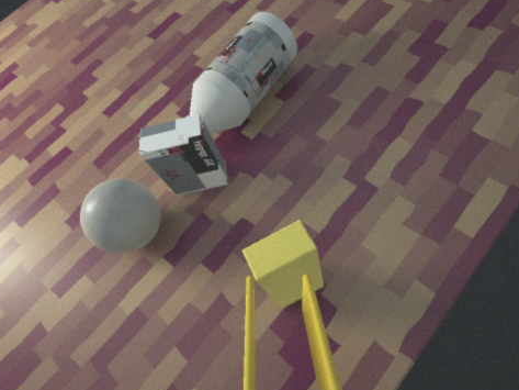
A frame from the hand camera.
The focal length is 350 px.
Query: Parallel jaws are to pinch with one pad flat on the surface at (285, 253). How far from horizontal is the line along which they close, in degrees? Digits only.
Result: 90
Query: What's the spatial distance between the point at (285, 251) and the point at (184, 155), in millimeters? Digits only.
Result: 139
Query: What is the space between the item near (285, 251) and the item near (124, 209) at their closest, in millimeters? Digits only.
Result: 109
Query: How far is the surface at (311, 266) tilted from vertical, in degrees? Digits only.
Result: 0
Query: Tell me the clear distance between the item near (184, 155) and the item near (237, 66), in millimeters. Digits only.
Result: 6
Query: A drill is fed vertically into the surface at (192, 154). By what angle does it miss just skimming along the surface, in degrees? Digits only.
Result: 0
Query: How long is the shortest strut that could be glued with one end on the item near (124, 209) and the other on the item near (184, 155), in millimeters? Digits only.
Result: 15
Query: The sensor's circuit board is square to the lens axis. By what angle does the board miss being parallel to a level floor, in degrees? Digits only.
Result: 29
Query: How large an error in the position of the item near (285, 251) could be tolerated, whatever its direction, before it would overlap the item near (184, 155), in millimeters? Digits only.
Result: 110
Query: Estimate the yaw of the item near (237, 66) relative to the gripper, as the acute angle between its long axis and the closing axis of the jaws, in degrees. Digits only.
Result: 53
